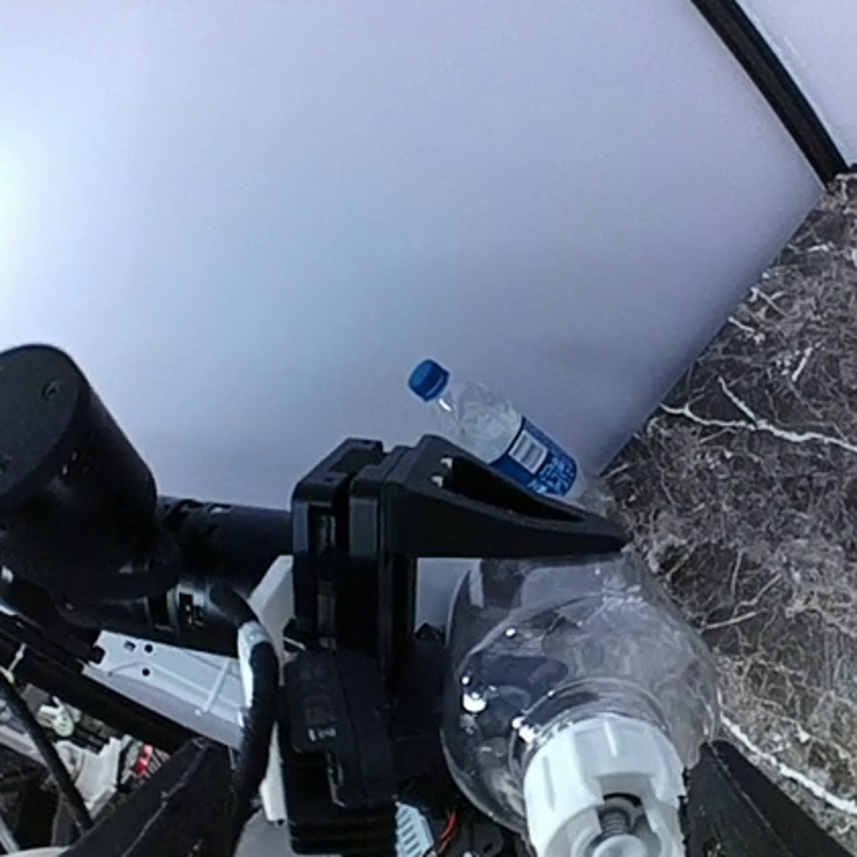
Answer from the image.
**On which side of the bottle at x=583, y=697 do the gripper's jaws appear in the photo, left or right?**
Left

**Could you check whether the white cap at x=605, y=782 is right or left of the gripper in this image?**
Right

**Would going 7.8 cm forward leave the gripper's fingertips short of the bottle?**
Nope

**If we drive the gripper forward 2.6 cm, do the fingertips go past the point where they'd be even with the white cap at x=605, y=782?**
Yep

